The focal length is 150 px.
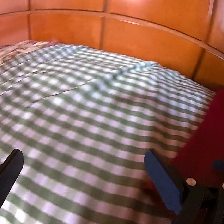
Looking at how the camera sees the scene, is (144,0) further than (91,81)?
Yes

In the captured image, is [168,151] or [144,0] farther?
[144,0]

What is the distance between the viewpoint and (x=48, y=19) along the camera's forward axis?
19.03 inches

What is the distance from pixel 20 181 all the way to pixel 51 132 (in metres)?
0.084

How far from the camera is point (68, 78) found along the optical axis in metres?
0.296

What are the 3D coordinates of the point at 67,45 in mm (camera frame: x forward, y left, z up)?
(451, 145, 230)

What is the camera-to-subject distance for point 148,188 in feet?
0.542

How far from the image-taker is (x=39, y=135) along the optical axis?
18.6cm

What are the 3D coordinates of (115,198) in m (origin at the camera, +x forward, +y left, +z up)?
(0.148, -0.009, -0.098)

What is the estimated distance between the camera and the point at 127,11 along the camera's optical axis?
40.7 centimetres

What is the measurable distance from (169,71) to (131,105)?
241mm

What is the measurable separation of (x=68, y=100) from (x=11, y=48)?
1.112 feet

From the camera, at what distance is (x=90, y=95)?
268 mm

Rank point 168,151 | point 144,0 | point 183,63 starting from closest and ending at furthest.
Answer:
point 168,151 → point 144,0 → point 183,63

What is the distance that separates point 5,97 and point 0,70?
0.375 feet

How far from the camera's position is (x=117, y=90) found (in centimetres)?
29.8

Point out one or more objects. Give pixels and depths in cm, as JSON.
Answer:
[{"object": "bed", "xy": [73, 102], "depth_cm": 24.7}]

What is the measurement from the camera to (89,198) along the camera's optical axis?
142 millimetres
